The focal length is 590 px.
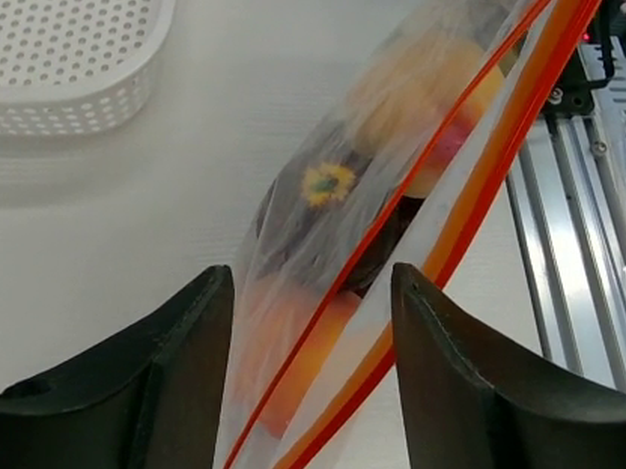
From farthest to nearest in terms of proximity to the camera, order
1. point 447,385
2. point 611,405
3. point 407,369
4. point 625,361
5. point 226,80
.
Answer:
point 226,80 → point 625,361 → point 407,369 → point 447,385 → point 611,405

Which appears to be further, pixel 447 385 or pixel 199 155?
pixel 199 155

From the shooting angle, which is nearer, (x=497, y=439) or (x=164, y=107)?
(x=497, y=439)

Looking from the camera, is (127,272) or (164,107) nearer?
(127,272)

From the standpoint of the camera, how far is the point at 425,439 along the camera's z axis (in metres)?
0.109

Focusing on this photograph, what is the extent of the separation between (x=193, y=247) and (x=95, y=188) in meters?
0.081

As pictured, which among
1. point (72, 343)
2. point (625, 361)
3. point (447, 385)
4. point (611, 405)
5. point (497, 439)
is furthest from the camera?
point (625, 361)

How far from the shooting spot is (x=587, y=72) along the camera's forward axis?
18.52 inches

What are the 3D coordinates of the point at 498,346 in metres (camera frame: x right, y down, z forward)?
(0.029, 0.018, 0.094)

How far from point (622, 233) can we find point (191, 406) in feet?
1.347

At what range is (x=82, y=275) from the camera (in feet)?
1.235

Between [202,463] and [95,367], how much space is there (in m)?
0.041

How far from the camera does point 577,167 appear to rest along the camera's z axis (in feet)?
1.474

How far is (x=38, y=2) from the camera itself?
449 millimetres

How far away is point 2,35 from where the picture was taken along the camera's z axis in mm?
434

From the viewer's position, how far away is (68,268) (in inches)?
14.87

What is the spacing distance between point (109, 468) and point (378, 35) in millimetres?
460

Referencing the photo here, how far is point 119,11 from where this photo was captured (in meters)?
0.454

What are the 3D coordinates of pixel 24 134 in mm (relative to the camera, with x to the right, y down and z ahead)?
(-197, -69, 395)

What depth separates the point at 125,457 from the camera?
7.1cm

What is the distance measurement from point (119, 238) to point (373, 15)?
0.903 feet

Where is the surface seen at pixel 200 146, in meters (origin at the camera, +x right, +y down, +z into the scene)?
(-0.081, -0.064, 0.420)
